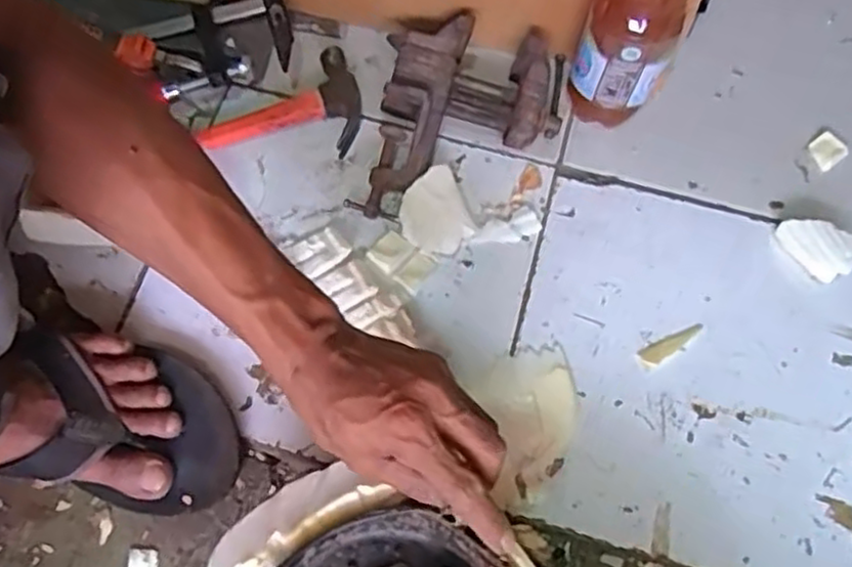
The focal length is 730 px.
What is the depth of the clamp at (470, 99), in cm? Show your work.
Opposite edges: (346, 201), (559, 101)
True size: about 19.5 cm
Size in pixels = sqrt((559 - 346)^2 + (201 - 101)^2) = 235 px
Distance from the camera = focal length * true size / size in pixels = 730 * 19.5 / 235 = 60.6 cm
